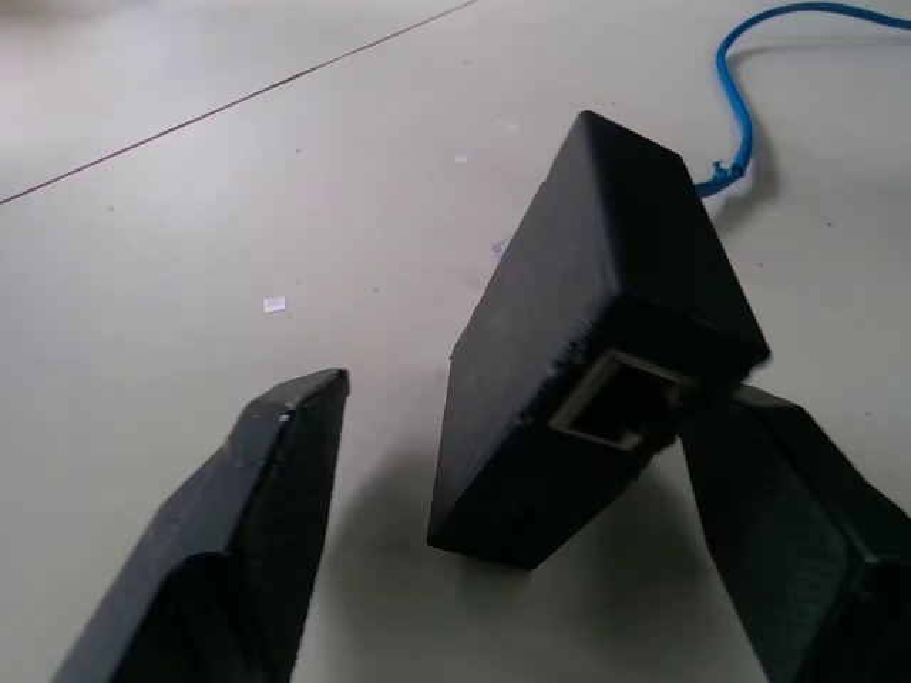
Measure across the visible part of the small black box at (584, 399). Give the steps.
Physical span: about 6.3 cm
Edge pixels: (498, 561), (695, 193)
Span in the image = sqrt((695 - 498)^2 + (561 - 193)^2) = 417 px
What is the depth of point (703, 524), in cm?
8.4
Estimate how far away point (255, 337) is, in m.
0.129
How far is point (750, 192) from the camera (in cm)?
17.6
